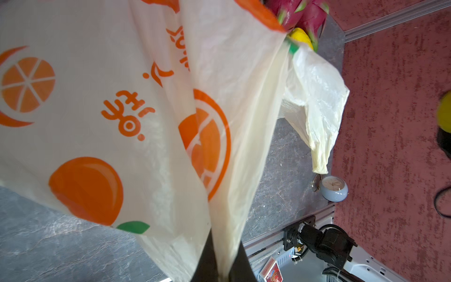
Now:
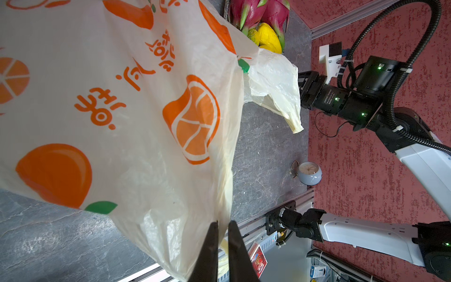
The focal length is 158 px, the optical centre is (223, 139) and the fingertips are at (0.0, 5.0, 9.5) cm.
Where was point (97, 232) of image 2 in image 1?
[122, 242]
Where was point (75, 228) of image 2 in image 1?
[102, 238]
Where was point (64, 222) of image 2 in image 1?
[93, 232]
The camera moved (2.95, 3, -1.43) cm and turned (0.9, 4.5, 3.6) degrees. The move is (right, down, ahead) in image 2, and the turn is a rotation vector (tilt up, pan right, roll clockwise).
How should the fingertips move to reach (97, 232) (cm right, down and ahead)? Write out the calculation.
Match in image 1: (122, 242)
Lens distortion: small
With the camera's turn undone = (122, 242) rotated by (-0.9, -4.5, -3.6) degrees = (110, 258)
Parallax in y = 258 - 232 = 26 px
Pixels from centre = 258 - 139 = 119 px
Depth = (focal length · move down - pixels from centre · move ahead) / parallax = (158 · 3 - 119 · (-1.43)) / 26 = (474 - (-170.17)) / 26 = 644.17 / 26 = 24.8 cm
Right of the camera ≈ -19.8 cm
Down from the camera ≈ 13.6 cm
From the fingertips = (right, down, depth) - fingertips = (-19.8, 13.6, 24.8) - (0.0, 5.0, 9.5) = (-19.8, 8.6, 15.3) cm
Would the fingertips close on that exact spot? no
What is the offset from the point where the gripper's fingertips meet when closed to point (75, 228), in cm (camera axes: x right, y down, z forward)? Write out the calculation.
Match in image 1: (102, 238)
Lens distortion: small
With the camera's turn undone = (102, 238) rotated by (-0.9, -4.5, -3.6) degrees = (87, 257)
Parallax in y = 257 - 228 = 29 px
Pixels from centre = 257 - 139 = 118 px
Depth = (focal length · move down - pixels from centre · move ahead) / parallax = (158 · 3 - 118 · (-1.43)) / 29 = (474 - (-168.74)) / 29 = 642.74 / 29 = 22.2 cm
Right of the camera ≈ -20.9 cm
Down from the camera ≈ 11.7 cm
From the fingertips = (right, down, depth) - fingertips = (-20.9, 11.7, 22.2) - (0.0, 5.0, 9.5) = (-20.9, 6.7, 12.7) cm
Would the fingertips close on that exact spot? no
